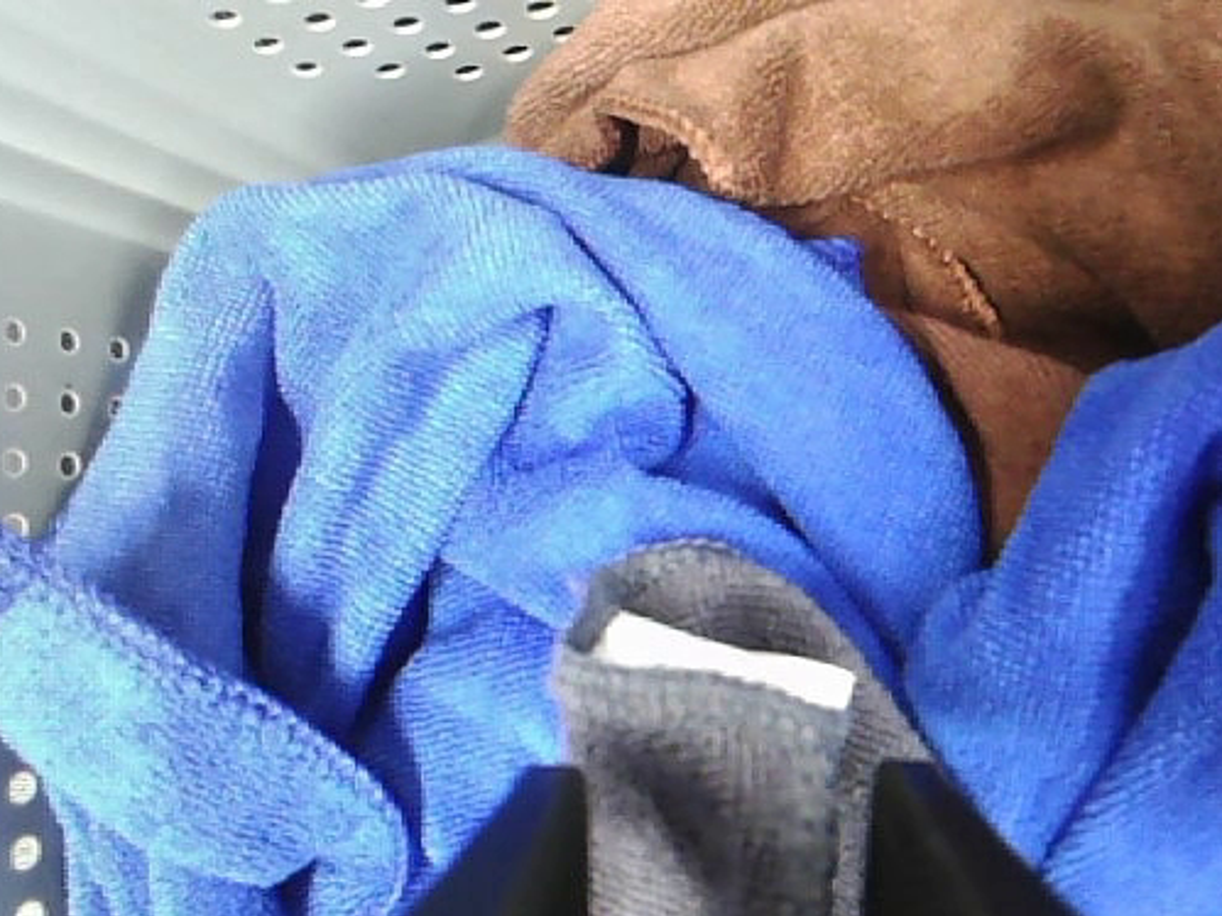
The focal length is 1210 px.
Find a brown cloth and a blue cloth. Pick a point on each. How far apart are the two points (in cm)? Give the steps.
Brown cloth: at (1034, 165), depth ≈ 19.2 cm
Blue cloth: at (442, 380), depth ≈ 17.4 cm
Offset in the image plane ≈ 9.7 cm
Depth offset = 19.2 - 17.4 = 1.8 cm
Total distance = √(offset in the image plane² + depth offset²) = √(9.7² + 1.8²) = 9.9 cm
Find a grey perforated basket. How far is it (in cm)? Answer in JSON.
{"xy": [99, 116], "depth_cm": 19.6}
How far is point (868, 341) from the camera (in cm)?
17.0
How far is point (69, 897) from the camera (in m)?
0.190
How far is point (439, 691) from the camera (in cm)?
17.8
